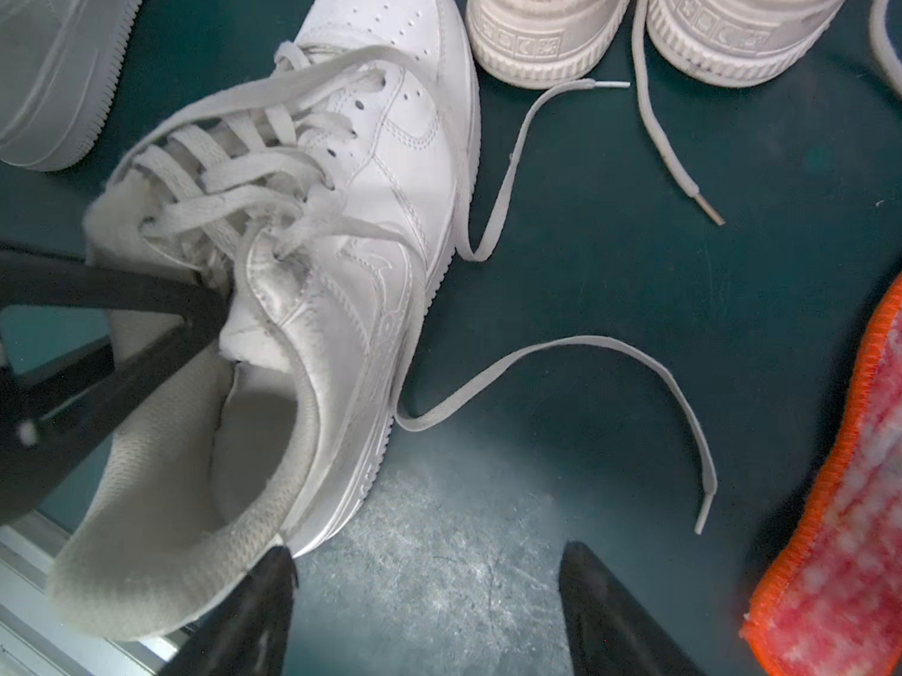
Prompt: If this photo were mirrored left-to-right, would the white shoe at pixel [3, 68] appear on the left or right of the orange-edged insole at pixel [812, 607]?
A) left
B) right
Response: B) right

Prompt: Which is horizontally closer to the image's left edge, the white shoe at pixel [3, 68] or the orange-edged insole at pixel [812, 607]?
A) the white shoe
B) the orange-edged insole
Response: A) the white shoe

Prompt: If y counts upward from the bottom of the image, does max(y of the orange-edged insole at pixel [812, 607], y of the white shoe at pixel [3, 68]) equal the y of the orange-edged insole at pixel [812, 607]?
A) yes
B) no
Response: B) no

